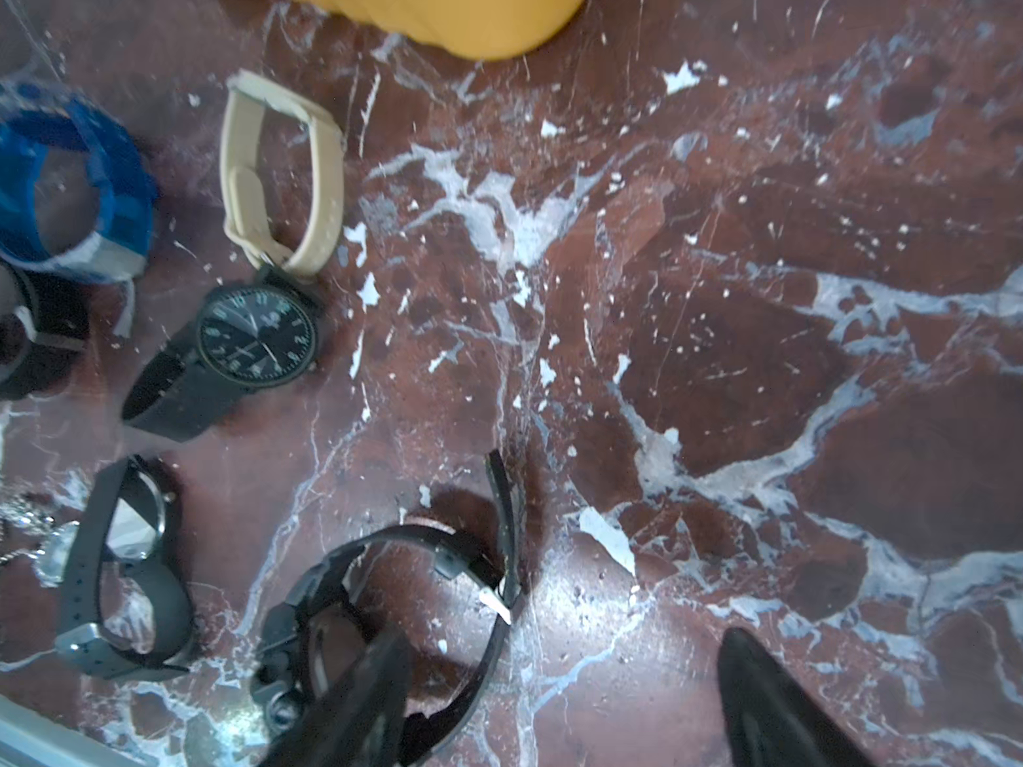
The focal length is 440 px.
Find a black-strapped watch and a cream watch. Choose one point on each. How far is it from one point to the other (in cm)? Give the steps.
Black-strapped watch: pixel (244, 349), depth ≈ 17.1 cm
Cream watch: pixel (253, 92), depth ≈ 15.9 cm
Gap across the image ≈ 8.6 cm
Depth gap = 17.1 - 15.9 = 1.2 cm
Distance = √(gap across the image² + depth gap²) = √(8.6² + 1.2²) = 8.7 cm
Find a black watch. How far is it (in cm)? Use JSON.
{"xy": [39, 330], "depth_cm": 19.8}
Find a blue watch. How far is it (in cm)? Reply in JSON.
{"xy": [35, 117], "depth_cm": 18.9}
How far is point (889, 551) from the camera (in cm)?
14.5
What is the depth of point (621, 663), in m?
0.16
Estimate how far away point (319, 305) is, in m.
0.18
